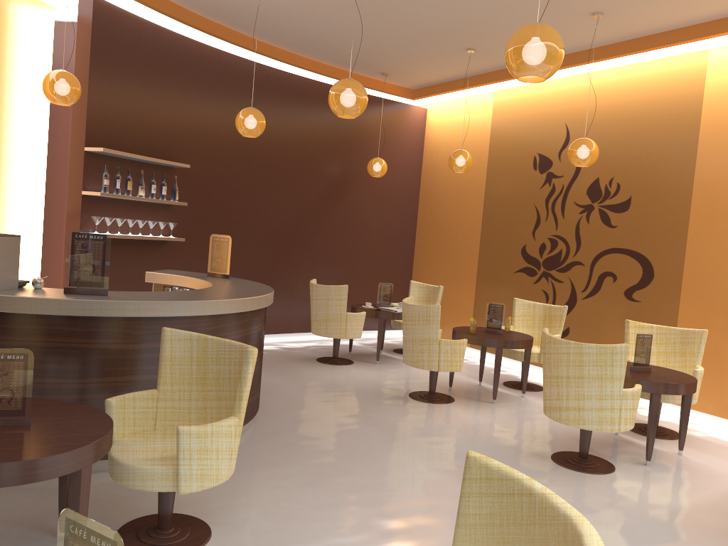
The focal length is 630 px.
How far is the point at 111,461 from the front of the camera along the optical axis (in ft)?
9.96

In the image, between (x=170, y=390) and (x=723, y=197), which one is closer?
(x=170, y=390)

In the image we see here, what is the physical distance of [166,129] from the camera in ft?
24.3

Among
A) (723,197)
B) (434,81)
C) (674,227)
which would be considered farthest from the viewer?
(434,81)

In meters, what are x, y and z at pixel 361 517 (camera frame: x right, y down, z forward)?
(-0.01, 1.41, 3.65)

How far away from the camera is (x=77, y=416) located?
2.91 metres

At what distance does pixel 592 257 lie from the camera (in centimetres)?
769

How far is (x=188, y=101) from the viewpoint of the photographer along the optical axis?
7.62m

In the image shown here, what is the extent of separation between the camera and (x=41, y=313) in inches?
146

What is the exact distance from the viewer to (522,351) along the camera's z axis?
7.20 metres

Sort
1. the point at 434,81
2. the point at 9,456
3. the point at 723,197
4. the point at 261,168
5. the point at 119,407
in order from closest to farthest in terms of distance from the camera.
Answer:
1. the point at 9,456
2. the point at 119,407
3. the point at 723,197
4. the point at 261,168
5. the point at 434,81

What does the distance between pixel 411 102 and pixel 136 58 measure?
4824mm

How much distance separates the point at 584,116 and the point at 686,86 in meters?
1.29

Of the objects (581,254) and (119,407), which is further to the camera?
(581,254)

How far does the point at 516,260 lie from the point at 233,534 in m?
6.26

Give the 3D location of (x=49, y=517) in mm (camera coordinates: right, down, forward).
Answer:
(-1663, 1291, 3334)

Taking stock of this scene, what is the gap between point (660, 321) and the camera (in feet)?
22.8

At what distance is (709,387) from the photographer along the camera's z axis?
6474 millimetres

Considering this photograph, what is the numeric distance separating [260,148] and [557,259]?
13.8 feet

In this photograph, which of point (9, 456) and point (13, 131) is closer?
point (9, 456)

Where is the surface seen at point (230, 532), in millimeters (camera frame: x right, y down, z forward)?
(-704, 1373, 3332)

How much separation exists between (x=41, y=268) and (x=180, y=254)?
1617 mm

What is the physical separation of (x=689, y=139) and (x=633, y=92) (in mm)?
952
